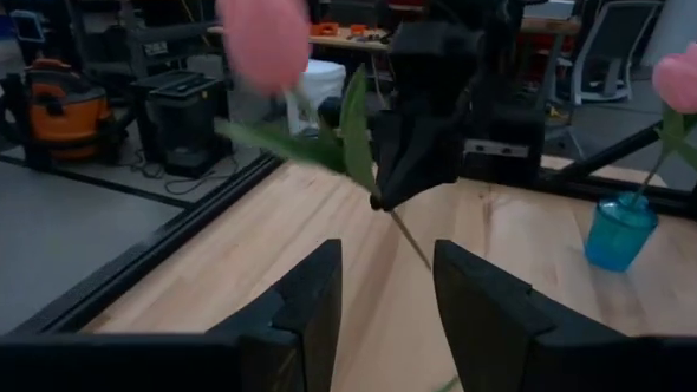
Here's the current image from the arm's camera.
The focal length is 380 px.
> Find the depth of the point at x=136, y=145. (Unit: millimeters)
2823
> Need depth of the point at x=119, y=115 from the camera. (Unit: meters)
2.701
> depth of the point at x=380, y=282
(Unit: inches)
18.4
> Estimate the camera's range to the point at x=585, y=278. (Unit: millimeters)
483
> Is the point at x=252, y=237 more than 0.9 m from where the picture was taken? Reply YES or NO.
NO
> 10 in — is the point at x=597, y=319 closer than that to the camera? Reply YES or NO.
NO
